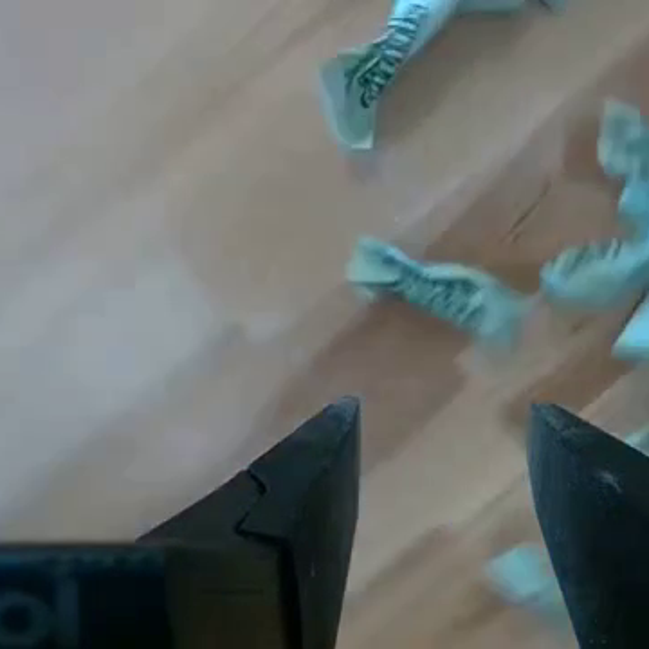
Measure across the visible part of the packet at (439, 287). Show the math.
True size ≈ 6.1 cm
Opposite edges: (356, 251), (521, 323)
Size in pixels = √((521 - 356)² + (323 - 251)²) = 180 px
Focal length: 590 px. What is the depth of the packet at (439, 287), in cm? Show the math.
Distance = focal length × true size / size in pixels = 590 × 6.1 / 180 = 20.0 cm
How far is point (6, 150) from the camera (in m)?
0.177
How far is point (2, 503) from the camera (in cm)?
19.5
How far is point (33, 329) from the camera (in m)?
0.187
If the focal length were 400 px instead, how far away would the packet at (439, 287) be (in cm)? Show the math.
Distance = focal length × true size / size in pixels = 400 × 6.1 / 180 = 13.6 cm
